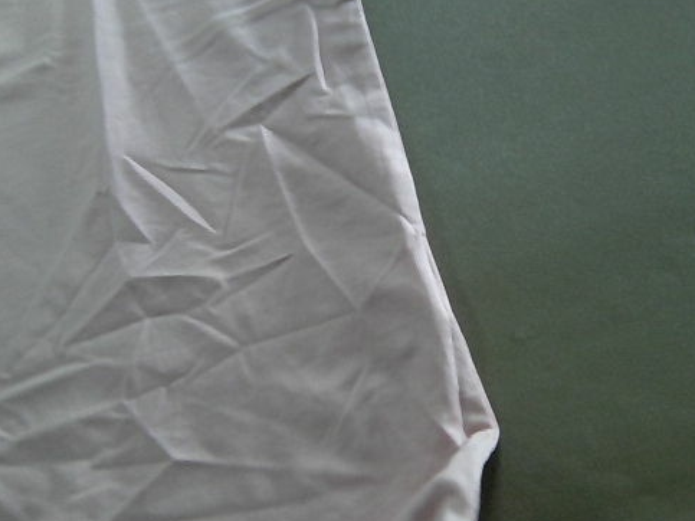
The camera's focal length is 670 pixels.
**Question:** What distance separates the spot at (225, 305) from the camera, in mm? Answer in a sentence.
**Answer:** Looking through the camera, the spot at (225, 305) is about 234mm away.

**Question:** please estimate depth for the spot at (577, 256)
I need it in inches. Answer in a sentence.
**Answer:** From the viewpoint of this photo, the spot at (577, 256) is 8.4in away.

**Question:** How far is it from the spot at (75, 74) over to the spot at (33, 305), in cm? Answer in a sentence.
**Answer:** The spot at (75, 74) and the spot at (33, 305) sit about 10.2cm from each other.

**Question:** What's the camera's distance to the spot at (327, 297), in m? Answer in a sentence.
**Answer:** The spot at (327, 297) lies at roughly 0.226m from the camera.

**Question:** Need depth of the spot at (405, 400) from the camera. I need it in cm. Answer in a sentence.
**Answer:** In this image, the depth of the spot at (405, 400) is roughly 20.7cm.

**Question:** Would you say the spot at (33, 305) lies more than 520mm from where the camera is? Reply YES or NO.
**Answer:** NO.

